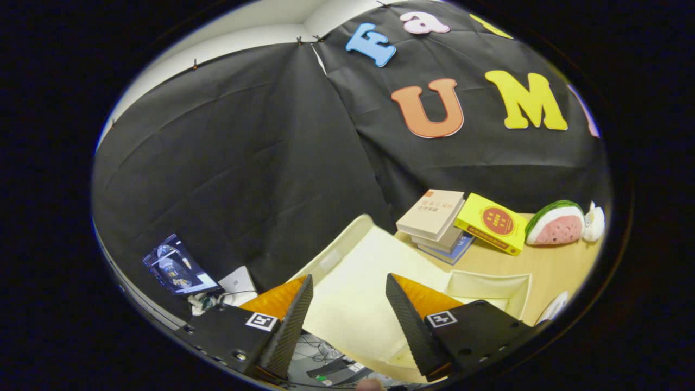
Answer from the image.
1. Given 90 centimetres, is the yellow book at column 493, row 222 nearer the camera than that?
Yes
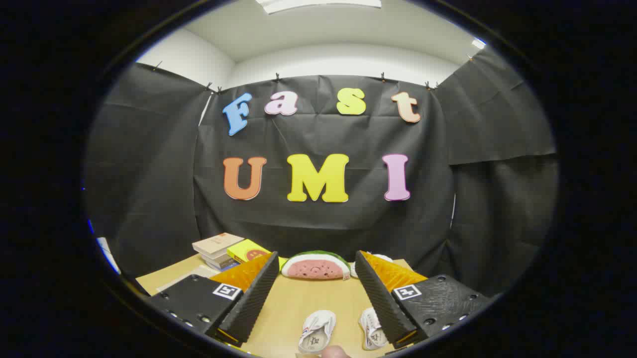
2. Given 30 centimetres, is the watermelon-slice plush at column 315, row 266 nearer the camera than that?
No
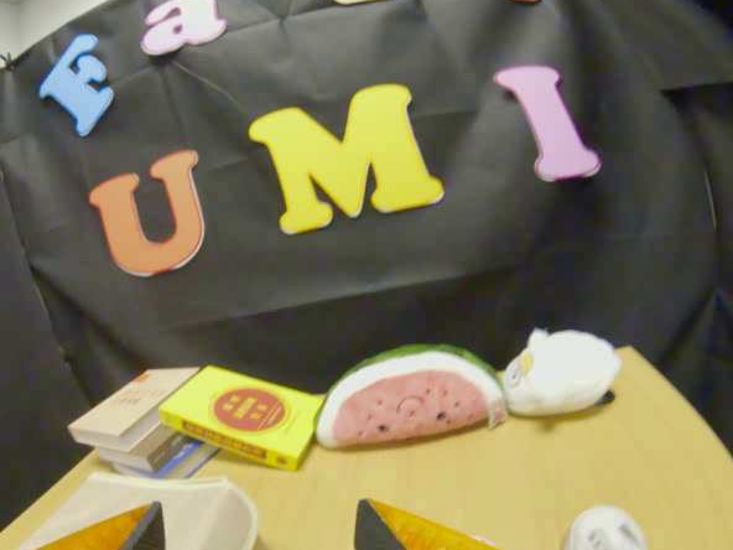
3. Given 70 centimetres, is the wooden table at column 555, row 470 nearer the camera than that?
Yes
